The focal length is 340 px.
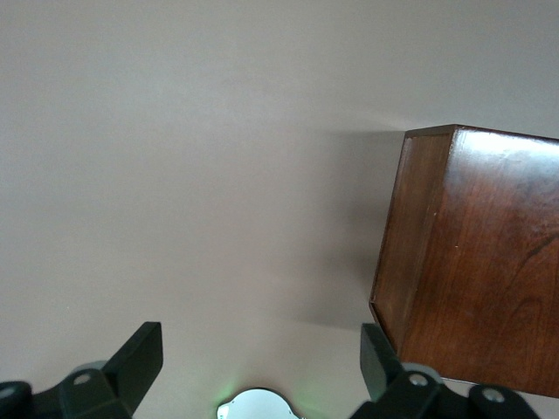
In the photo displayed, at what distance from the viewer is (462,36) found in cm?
58.1

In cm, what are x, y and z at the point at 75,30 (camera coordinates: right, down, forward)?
(-38.1, -33.6, 61.8)

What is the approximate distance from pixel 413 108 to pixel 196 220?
45.9 cm

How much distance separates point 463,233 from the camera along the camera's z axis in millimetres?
433

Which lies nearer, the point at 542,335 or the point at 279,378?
the point at 542,335

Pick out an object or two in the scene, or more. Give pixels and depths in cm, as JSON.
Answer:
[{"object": "dark red-brown box", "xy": [472, 280], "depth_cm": 44.4}]

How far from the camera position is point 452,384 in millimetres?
710

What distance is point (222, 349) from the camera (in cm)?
72.5

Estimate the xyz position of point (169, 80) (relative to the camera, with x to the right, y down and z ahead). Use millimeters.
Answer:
(-209, -246, 625)

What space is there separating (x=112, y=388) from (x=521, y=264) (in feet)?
1.614

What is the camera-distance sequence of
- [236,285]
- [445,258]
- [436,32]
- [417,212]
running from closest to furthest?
[445,258]
[417,212]
[436,32]
[236,285]

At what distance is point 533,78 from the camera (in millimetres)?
586

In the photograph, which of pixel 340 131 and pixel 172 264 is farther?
pixel 172 264

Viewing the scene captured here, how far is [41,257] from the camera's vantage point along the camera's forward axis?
71.0 centimetres

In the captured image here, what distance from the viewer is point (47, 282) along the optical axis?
0.720m

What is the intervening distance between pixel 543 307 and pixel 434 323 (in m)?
0.142

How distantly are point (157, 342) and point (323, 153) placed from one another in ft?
1.745

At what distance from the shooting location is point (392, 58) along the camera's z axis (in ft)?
1.950
